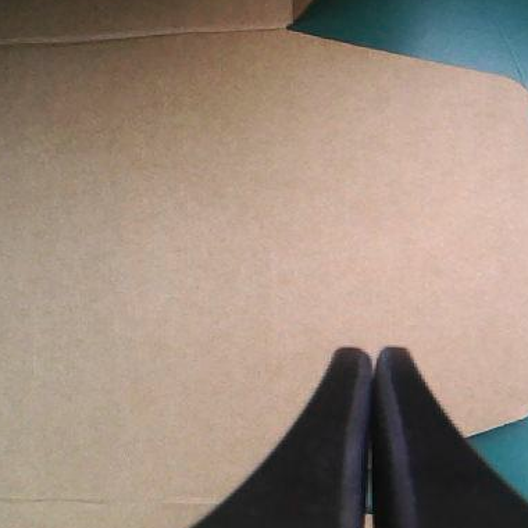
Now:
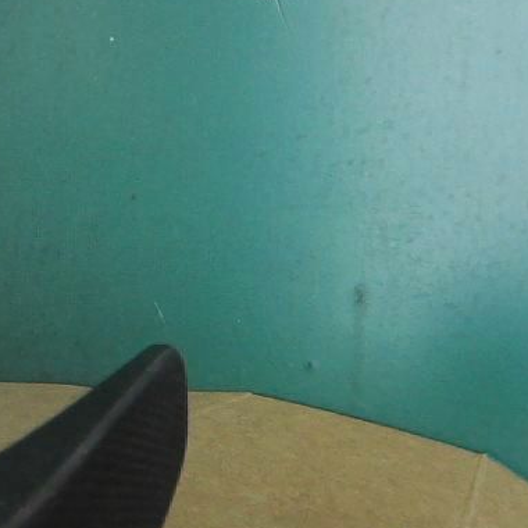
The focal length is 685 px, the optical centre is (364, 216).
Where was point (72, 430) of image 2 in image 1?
on the gripper
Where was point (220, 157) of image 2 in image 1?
out of view
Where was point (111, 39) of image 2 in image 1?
out of view
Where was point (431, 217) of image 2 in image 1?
out of view
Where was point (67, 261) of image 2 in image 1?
out of view
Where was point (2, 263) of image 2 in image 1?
out of view
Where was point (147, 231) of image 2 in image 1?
out of view
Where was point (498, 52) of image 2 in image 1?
out of view
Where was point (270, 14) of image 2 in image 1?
out of view
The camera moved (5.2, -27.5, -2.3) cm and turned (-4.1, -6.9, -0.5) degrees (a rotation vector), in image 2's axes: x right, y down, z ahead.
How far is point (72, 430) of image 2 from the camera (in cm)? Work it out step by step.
Same point in image 1: it moves with the camera, so can't triangulate
Depth ≈ 8.8 cm
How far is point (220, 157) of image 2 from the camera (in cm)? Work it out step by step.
Same point in image 1: out of view, so can't triangulate
Depth ≈ 32.0 cm
